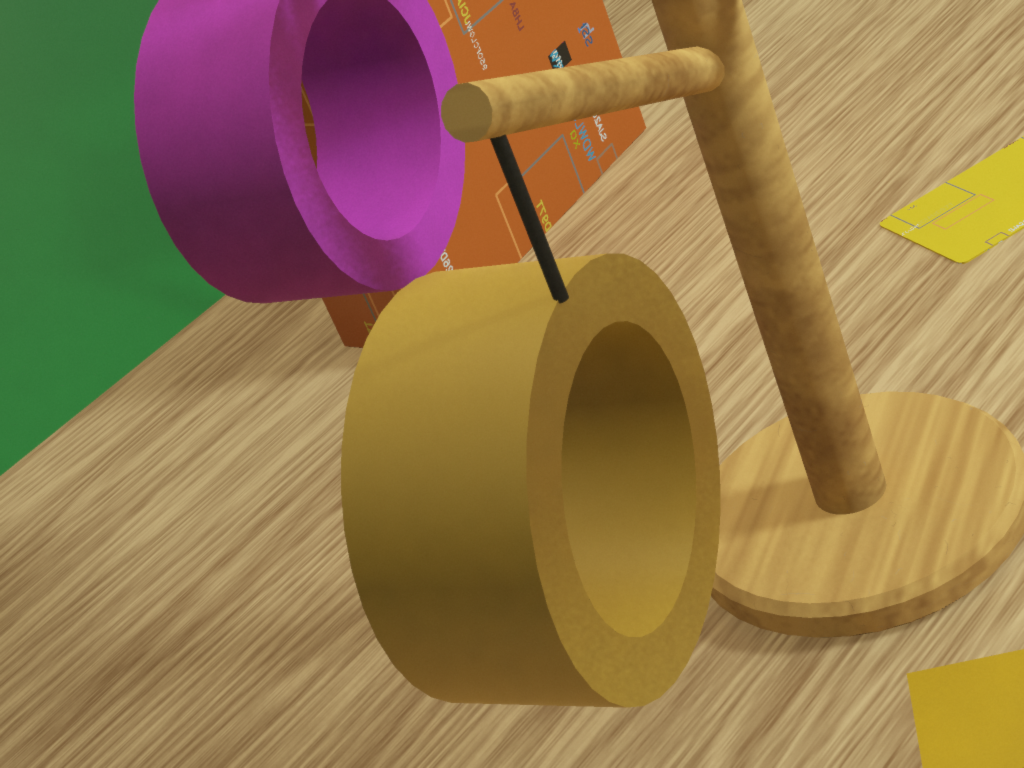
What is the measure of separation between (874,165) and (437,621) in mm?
419

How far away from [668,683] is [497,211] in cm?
37.5

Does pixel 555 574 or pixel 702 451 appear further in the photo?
pixel 702 451

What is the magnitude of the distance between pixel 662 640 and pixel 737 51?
0.516 feet

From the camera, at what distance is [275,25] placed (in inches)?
19.79

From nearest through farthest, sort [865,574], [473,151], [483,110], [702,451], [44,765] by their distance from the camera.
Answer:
[483,110], [702,451], [865,574], [44,765], [473,151]

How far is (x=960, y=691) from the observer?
0.450 meters

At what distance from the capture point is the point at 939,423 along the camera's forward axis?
0.582m

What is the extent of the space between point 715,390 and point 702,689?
15.6 cm

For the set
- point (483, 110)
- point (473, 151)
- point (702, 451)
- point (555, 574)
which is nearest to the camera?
point (483, 110)

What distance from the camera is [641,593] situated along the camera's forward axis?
46.0cm

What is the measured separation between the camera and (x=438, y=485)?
15.69 inches

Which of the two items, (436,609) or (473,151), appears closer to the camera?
(436,609)

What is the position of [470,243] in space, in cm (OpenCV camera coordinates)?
(-1.8, -6.0, 77.4)

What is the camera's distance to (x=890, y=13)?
879 millimetres

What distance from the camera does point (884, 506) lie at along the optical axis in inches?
21.96

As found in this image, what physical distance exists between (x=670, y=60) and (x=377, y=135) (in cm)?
15.9

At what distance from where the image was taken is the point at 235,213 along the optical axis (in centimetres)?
51.6

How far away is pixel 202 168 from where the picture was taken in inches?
20.22

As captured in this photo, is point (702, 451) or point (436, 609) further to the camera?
point (702, 451)

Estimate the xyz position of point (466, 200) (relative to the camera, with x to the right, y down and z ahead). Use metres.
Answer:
(-0.019, -0.078, 0.770)

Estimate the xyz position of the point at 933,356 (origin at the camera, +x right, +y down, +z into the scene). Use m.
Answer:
(0.148, -0.010, 0.637)

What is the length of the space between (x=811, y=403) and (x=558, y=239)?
0.934 ft
